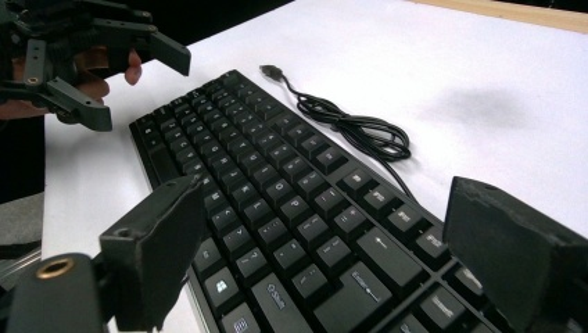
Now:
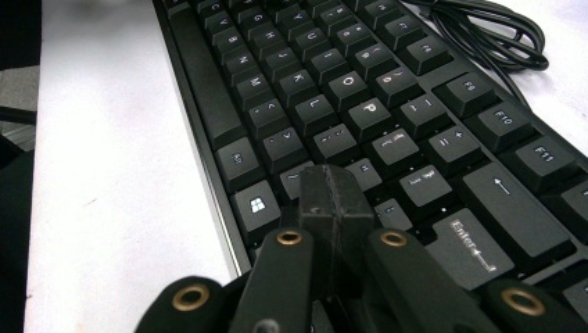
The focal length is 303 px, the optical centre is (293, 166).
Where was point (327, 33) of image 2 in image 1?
[264, 154]
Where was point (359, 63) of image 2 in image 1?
[286, 172]
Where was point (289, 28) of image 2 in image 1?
[237, 154]
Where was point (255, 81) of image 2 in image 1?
[215, 195]
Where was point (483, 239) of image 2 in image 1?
[372, 280]
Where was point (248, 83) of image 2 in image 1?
[210, 198]
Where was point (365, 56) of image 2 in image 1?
[290, 167]
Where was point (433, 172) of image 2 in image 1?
[338, 241]
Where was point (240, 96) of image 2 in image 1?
[205, 208]
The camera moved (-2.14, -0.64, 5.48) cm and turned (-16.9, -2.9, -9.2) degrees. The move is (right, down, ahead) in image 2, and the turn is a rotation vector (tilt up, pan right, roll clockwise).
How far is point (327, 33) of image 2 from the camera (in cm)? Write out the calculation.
In image 1: (264, 154)
Lens distortion: small
Without the rotation = (264, 154) rotated by (16.9, 2.9, 9.2) degrees = (288, 58)
Disparity in x = 288 - 327 = -39 px
Pixels from centre = 288 - 293 = -5 px
Depth = (focal length · move right - pixels from centre · move ahead) / disparity = (303 · (-2.14) - (-5) · 5.48) / (-39) = (-648.42 - (-27.4)) / (-39) = -621.02 / (-39) = 15.9 cm
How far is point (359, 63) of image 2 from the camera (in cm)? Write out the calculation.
In image 1: (286, 172)
Lens distortion: small
Without the rotation = (286, 172) rotated by (16.9, 2.9, 9.2) degrees = (308, 81)
Disparity in x = 308 - 359 = -51 px
Pixels from centre = 308 - 293 = 15 px
Depth = (focal length · move right - pixels from centre · move ahead) / disparity = (303 · (-2.14) - 15 · 5.48) / (-51) = (-648.42 - 82.2) / (-51) = -730.62 / (-51) = 14.3 cm
